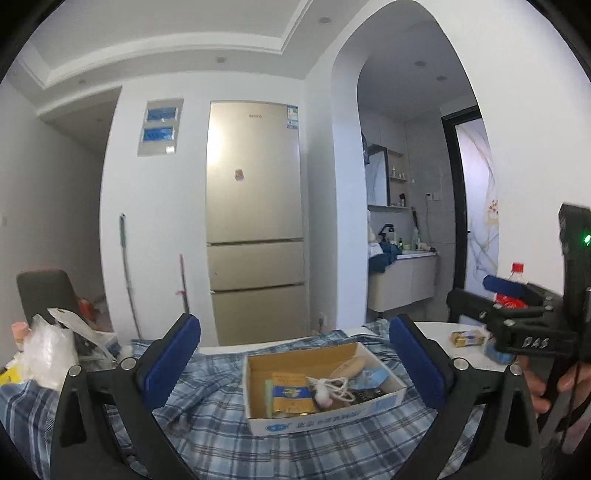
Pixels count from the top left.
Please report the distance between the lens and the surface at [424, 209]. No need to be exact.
206 centimeters.
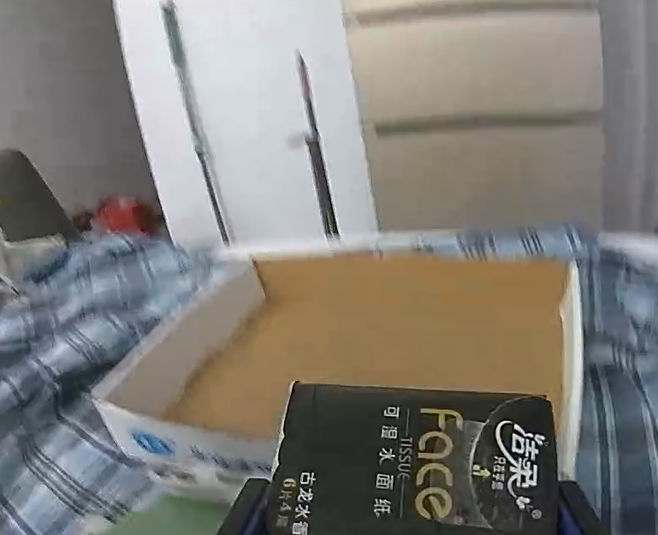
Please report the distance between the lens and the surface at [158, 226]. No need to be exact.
305 centimeters.
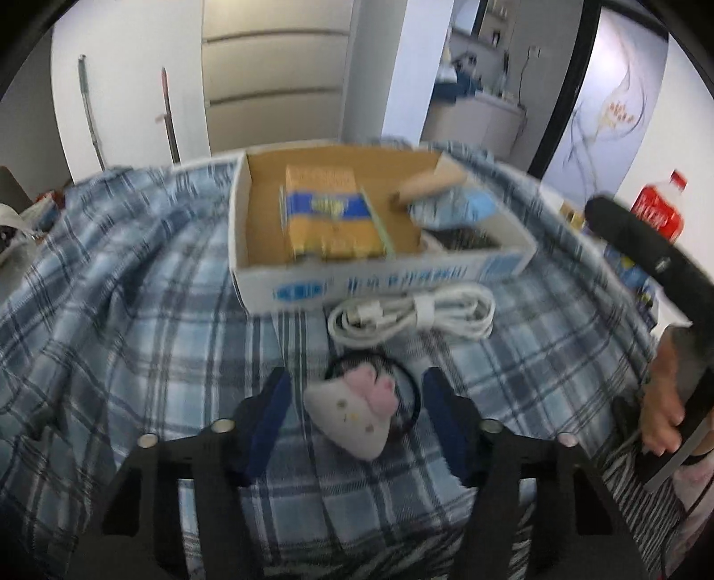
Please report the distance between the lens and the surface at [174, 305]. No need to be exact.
16 centimeters.
